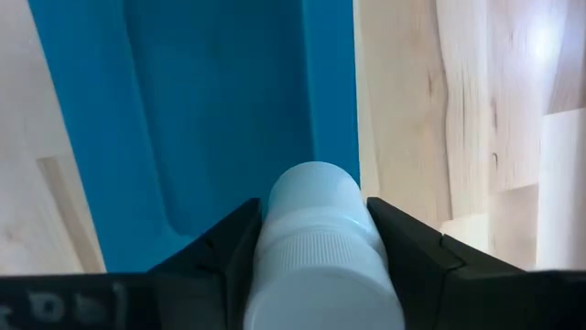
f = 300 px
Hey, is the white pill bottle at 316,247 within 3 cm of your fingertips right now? no
